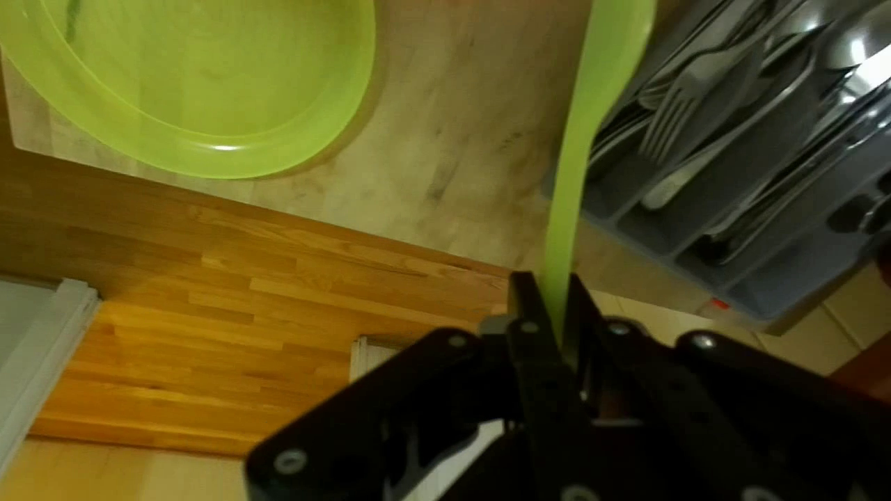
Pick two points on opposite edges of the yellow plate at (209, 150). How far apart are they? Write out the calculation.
Actual size ≈ 17.3 cm
Opposite edges: (33, 89), (366, 89)
Size in the image = 366 - 33 = 333 px
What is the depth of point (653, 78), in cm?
29.6
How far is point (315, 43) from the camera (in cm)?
28.7
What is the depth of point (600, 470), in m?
0.074
